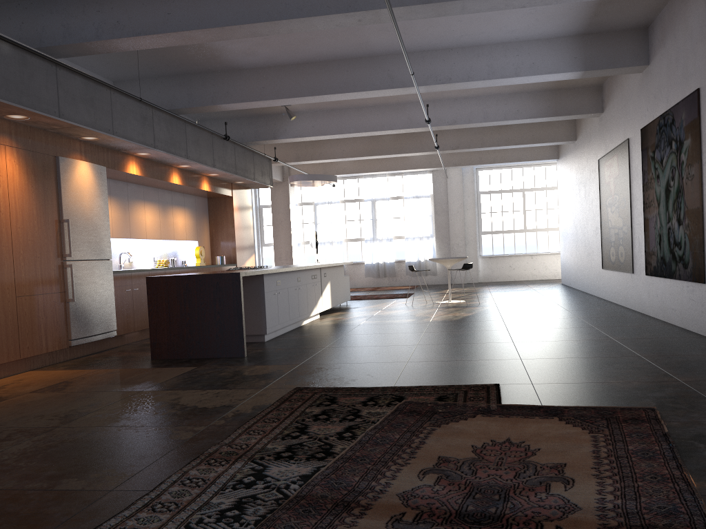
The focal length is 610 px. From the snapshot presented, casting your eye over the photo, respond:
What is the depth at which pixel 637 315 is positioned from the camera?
8878mm

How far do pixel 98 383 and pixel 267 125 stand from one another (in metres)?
7.55

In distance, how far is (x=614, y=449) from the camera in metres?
3.11

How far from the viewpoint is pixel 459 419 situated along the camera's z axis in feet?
12.5

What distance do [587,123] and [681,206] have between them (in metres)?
5.92

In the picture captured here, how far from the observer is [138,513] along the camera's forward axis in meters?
2.60

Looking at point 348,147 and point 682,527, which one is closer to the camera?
point 682,527

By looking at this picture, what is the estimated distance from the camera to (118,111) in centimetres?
770

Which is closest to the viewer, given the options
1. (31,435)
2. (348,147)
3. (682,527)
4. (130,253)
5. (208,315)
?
(682,527)

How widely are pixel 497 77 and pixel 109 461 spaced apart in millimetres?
7202

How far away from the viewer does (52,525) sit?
8.50 feet

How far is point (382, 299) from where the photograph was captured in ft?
47.7

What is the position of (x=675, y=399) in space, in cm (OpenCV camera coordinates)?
(200, 82, 411)

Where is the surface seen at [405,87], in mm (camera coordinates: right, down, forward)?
(373, -2744, 8809)

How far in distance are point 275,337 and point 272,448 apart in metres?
5.17

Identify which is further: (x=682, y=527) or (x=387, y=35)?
(x=387, y=35)

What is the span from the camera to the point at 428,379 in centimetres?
519

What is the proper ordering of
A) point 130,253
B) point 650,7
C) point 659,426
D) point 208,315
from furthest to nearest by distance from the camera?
1. point 130,253
2. point 650,7
3. point 208,315
4. point 659,426

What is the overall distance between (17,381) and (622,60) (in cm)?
831

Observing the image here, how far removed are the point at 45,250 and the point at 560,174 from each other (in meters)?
13.3

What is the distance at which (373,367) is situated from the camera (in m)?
5.86

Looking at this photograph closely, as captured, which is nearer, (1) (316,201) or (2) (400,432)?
(2) (400,432)

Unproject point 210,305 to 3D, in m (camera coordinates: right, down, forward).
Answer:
(-1.91, 0.31, 6.94)
